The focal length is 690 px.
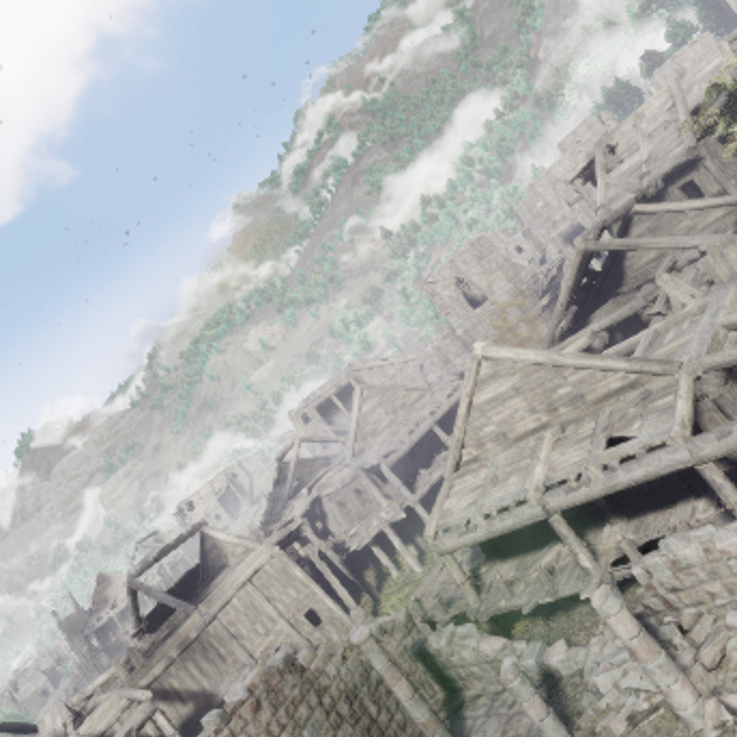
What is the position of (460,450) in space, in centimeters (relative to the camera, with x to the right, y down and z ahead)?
(288, 268, 2332)

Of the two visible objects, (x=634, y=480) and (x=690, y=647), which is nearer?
(x=690, y=647)

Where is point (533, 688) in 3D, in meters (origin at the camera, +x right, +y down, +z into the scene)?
(3.46, 6.93, 15.69)

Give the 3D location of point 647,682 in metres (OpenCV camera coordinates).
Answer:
(5.51, 6.34, 14.95)

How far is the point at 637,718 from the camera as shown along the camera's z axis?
14849mm

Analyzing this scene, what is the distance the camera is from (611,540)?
65.5 feet

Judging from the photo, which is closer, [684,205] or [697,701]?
[697,701]

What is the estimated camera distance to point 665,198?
33.1 m

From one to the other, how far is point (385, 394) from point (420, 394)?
2.52 meters

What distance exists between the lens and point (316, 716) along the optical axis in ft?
61.6

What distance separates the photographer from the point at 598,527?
21.2 metres

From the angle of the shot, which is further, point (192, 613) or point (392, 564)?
point (392, 564)

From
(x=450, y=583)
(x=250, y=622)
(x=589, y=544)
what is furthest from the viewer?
(x=250, y=622)

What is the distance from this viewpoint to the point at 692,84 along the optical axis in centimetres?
3400

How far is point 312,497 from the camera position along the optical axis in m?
41.7

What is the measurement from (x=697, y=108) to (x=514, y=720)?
97.8ft

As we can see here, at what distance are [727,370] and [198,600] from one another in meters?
25.3

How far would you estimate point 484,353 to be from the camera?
20.9 meters

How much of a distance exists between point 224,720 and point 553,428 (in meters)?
11.9

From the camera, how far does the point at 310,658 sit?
1941 cm

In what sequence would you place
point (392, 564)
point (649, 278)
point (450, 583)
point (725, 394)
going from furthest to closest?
point (392, 564), point (649, 278), point (450, 583), point (725, 394)

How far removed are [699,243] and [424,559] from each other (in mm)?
20022

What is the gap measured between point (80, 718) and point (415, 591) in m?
15.6
